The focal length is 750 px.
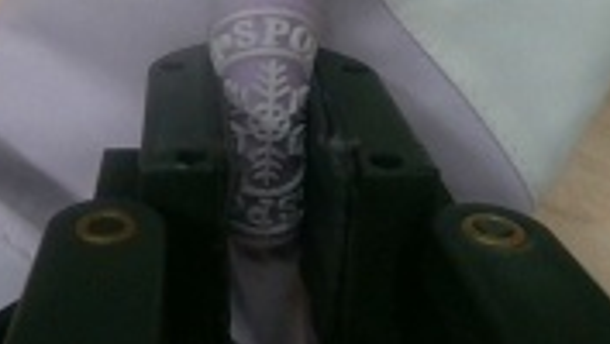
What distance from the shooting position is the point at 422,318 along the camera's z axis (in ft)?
0.258

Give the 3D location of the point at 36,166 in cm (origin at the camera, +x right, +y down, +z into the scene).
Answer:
(-5.6, -0.1, 15.0)

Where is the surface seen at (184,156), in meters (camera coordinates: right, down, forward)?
(-0.013, -0.002, 0.079)

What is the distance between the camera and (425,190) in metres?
0.079

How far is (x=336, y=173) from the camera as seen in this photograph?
0.082m

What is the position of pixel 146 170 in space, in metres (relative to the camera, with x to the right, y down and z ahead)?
(-0.016, 0.000, 0.075)

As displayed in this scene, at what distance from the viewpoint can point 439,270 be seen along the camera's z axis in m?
0.073

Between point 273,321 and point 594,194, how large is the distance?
0.106 meters

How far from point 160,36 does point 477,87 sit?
0.180ft

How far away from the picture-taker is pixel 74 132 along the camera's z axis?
0.142m

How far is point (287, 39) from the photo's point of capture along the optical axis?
98 millimetres

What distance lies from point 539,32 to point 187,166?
0.079 metres

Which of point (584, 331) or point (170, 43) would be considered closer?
point (584, 331)

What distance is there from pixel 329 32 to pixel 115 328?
0.078m

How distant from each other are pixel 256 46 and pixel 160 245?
3.7 centimetres

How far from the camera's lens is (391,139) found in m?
0.084

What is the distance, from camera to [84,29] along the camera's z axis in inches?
5.05

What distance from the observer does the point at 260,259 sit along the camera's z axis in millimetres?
97
